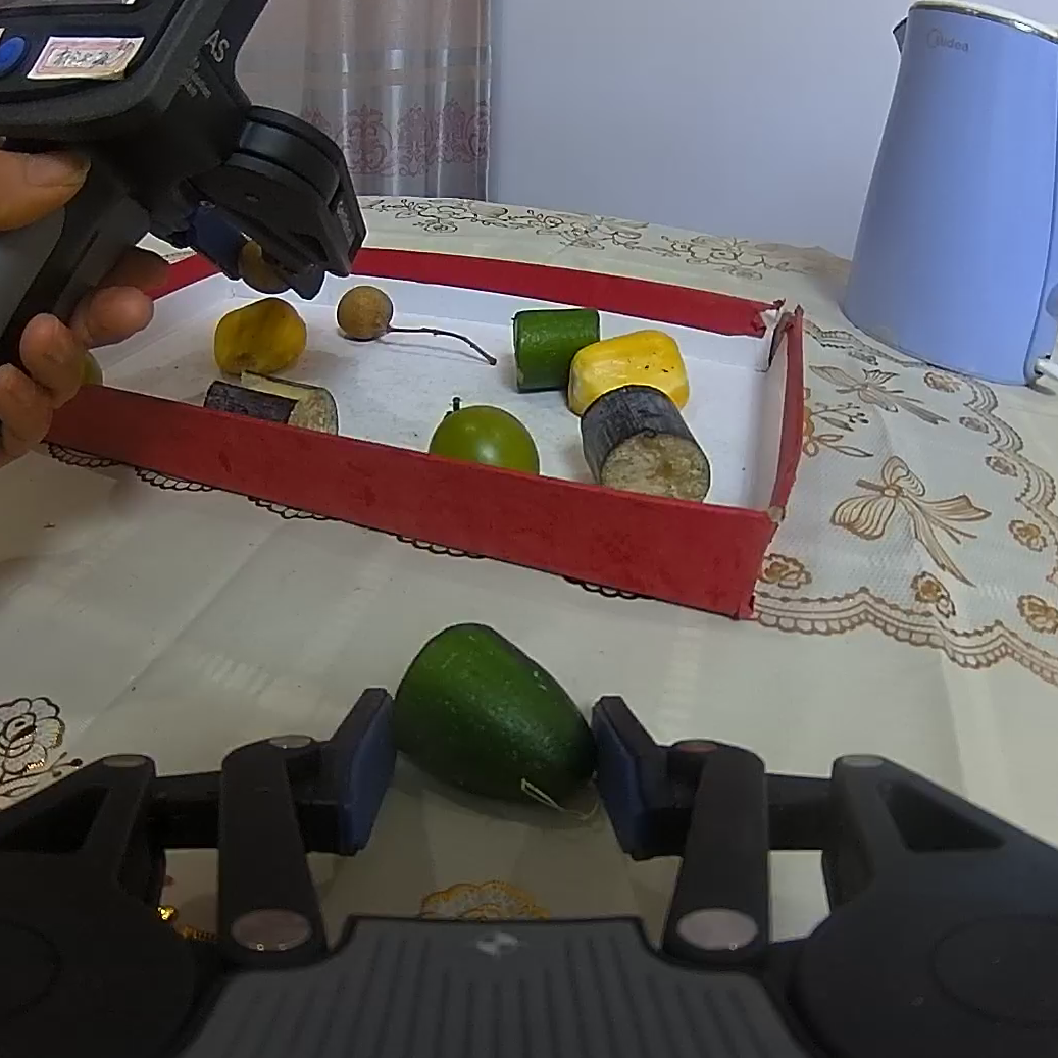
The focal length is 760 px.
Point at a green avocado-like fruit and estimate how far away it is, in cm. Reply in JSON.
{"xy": [492, 711], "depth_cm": 12.9}
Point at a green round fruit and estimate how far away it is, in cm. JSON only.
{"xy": [486, 439], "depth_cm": 22.2}
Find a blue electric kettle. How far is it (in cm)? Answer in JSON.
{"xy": [992, 196], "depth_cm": 34.2}
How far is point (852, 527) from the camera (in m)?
0.25
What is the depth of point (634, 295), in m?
0.35
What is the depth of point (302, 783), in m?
0.09
